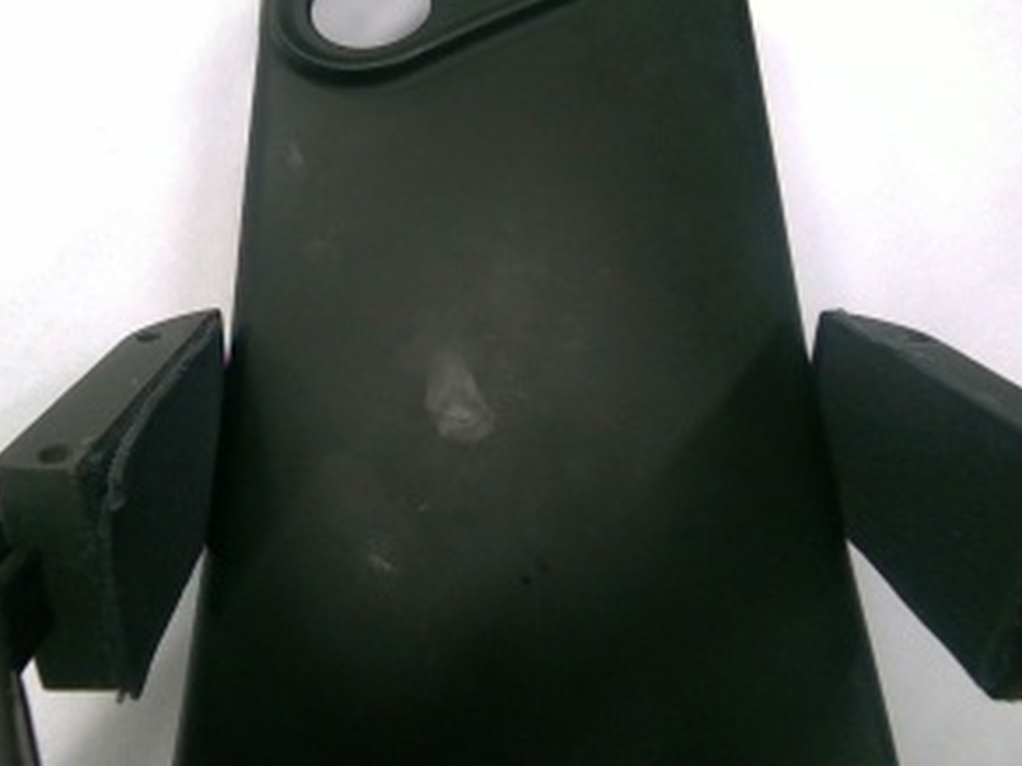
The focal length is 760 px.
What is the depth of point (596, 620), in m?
0.081
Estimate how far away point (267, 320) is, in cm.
9.6
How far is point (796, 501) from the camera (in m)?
0.085
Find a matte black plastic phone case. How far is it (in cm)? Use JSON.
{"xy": [526, 564], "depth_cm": 8.3}
